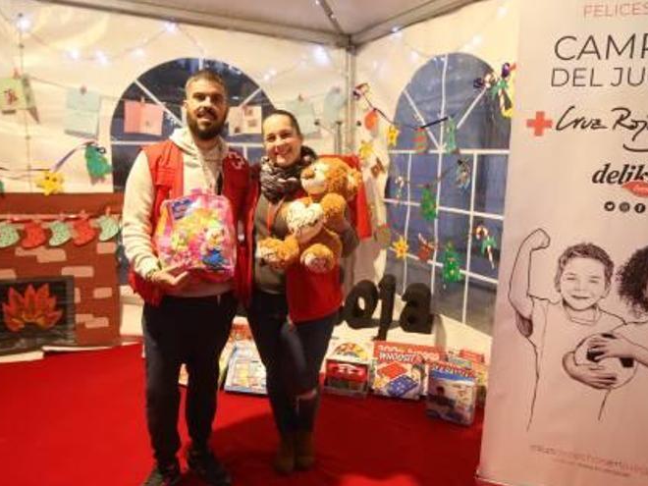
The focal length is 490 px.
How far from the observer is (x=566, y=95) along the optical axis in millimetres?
1320

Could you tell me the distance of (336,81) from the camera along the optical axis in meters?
3.08

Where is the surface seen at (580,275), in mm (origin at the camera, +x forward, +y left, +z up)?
(1403, -748, -94)

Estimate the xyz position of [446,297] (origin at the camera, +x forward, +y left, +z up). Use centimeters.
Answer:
(258, -65, -29)

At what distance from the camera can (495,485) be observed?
1.61m

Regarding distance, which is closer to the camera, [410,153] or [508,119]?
[508,119]

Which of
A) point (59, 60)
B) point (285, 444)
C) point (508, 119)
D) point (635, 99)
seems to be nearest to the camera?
point (635, 99)

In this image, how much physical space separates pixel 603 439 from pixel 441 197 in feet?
4.52

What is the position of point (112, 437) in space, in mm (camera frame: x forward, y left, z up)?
(1878, 811, -746)

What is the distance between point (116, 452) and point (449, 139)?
2002mm

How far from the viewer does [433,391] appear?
203 cm

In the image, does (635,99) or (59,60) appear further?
(59,60)

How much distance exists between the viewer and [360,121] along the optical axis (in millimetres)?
3116

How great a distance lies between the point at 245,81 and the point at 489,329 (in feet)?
6.37

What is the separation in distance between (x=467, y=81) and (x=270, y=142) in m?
1.34

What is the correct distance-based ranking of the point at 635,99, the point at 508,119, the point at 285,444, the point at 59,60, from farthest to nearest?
the point at 59,60
the point at 508,119
the point at 285,444
the point at 635,99

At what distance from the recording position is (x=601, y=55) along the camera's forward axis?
127cm

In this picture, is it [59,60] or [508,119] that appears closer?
[508,119]

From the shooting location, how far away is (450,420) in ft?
6.59

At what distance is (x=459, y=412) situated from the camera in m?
1.98

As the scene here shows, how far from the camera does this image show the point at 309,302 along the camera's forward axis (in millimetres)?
1442

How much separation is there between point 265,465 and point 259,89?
2.09 m

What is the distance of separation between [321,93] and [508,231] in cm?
192
